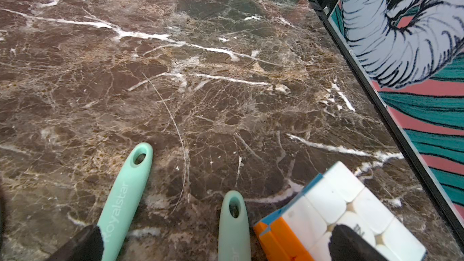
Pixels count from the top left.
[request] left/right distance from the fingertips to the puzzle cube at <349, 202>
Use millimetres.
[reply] right by 73 millimetres
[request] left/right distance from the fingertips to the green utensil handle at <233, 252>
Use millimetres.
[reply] right by 11 millimetres
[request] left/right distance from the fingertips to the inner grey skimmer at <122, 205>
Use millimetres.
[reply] left by 60 millimetres
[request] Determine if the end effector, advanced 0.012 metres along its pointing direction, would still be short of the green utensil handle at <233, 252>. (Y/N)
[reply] Y
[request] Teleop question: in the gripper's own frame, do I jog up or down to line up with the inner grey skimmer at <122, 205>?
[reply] down
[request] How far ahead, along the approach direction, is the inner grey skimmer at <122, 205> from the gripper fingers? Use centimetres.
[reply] about 4.1 centimetres
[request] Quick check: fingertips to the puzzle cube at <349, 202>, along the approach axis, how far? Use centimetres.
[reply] about 2.7 centimetres
